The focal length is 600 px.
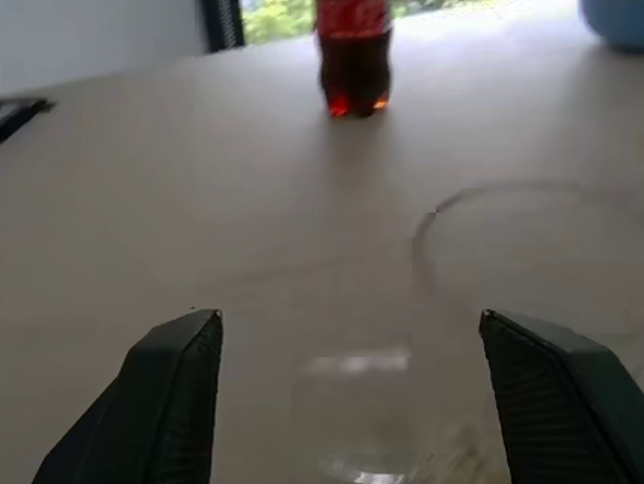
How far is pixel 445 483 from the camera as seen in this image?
0.21 m

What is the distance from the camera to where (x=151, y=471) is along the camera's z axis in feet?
0.19

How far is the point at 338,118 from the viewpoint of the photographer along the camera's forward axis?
0.49 m

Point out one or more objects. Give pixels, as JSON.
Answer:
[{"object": "tipped glass mug", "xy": [355, 421]}]

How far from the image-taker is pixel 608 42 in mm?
572

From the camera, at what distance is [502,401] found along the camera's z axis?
0.10 meters

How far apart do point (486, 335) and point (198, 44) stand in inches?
35.47

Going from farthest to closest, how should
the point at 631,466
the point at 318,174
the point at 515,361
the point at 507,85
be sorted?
1. the point at 507,85
2. the point at 318,174
3. the point at 515,361
4. the point at 631,466

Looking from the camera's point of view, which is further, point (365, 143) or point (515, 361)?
point (365, 143)

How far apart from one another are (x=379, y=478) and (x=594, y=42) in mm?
531

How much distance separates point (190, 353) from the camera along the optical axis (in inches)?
3.00

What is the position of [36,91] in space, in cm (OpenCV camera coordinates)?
(-28.8, -15.3, 59.3)

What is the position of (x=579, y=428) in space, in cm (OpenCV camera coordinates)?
(3.0, 2.2, 6.9)

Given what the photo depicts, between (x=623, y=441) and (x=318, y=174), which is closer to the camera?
(x=623, y=441)

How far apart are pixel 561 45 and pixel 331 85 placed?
25.5cm

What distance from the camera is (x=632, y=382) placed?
0.07m

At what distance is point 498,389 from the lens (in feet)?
0.33

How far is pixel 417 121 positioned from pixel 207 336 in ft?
1.36
